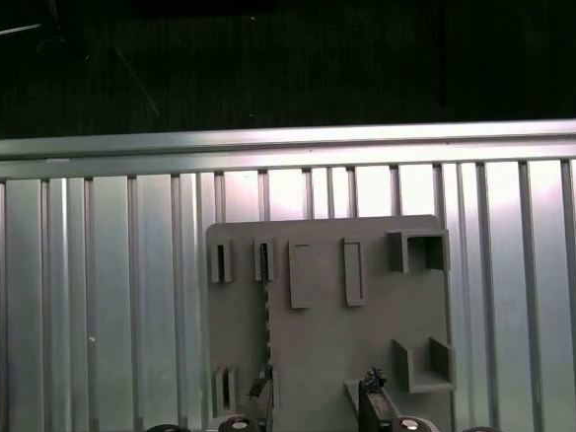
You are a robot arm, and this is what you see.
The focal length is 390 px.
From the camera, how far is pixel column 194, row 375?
Somewhere near 34.4 cm.
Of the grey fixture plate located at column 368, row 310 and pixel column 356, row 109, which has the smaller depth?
The nearer one is the grey fixture plate located at column 368, row 310.
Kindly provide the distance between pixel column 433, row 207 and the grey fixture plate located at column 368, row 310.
Straight line: 11.0 cm.
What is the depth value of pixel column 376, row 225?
Estimated at 34.6 cm.
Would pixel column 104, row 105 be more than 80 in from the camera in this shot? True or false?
false
